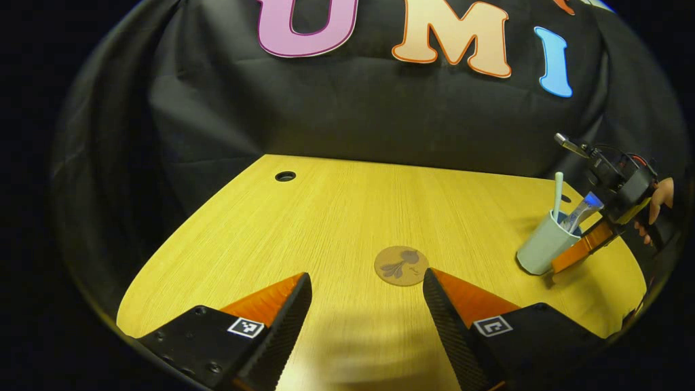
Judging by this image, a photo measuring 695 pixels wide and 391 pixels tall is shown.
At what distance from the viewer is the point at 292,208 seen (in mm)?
417

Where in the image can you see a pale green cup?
(541, 248)

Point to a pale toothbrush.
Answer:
[557,191]

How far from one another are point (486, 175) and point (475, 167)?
51 mm

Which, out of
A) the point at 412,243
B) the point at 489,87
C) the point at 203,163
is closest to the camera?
the point at 412,243

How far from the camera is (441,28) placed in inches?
13.58

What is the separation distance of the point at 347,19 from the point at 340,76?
0.580 feet

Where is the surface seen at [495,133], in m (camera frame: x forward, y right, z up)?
(0.498, 0.424, 0.200)

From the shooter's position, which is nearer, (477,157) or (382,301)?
(382,301)

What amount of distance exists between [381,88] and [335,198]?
32.4 centimetres

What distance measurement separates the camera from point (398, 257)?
316 mm

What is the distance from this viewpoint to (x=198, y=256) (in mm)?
282

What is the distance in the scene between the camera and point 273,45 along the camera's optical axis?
398 millimetres

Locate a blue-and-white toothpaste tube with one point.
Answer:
(584, 209)

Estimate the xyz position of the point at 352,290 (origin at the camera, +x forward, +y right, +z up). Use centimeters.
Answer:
(26.4, 0.4, -14.4)

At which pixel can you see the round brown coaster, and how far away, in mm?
(401, 265), 301 mm

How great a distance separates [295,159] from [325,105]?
192mm

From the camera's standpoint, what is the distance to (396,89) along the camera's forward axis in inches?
18.57

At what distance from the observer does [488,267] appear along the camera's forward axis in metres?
0.285

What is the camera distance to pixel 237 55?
408 millimetres

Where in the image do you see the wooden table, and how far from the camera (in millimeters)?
(342,206), 431 millimeters

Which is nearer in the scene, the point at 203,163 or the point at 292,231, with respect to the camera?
the point at 292,231
